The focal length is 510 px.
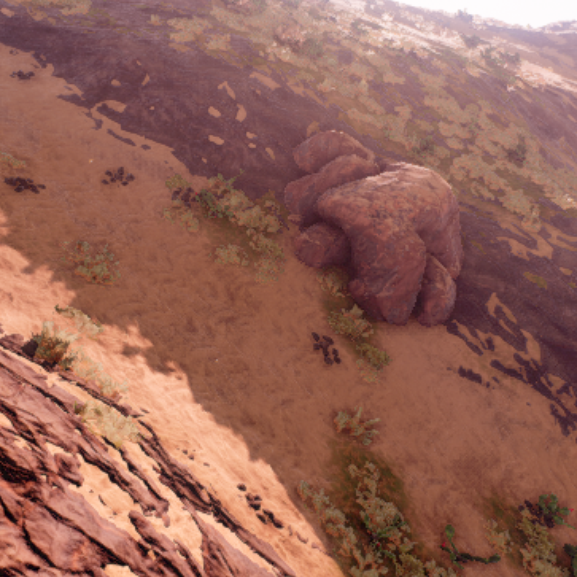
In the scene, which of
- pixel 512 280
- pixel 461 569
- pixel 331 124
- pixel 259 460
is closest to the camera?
pixel 259 460

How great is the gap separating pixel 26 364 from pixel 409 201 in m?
9.33

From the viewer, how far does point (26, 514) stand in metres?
2.70

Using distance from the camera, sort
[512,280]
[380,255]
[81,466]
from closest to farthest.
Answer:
[81,466] → [380,255] → [512,280]

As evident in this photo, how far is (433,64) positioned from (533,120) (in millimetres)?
4924

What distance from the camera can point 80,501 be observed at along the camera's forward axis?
3.26 m

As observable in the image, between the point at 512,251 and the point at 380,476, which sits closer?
the point at 380,476

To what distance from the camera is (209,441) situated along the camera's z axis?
20.7 feet

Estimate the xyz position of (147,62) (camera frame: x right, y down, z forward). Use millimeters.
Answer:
(-4374, -6949, 14790)

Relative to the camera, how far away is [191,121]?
13.8 metres

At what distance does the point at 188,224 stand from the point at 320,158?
461 centimetres

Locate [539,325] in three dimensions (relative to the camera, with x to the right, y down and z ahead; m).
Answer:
(5.87, 0.82, 13.36)

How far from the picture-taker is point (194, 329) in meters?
8.58

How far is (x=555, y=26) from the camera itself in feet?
129

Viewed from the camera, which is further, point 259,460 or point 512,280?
point 512,280

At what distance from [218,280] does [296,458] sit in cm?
417

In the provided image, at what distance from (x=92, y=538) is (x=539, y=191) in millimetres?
17347

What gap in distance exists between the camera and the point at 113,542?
3.13 meters

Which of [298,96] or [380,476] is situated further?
[298,96]

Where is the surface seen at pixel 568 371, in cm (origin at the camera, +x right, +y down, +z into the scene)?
(619, 182, 1279)

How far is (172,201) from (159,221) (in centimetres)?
80

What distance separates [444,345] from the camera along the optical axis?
11.9m

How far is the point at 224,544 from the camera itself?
14.7 ft
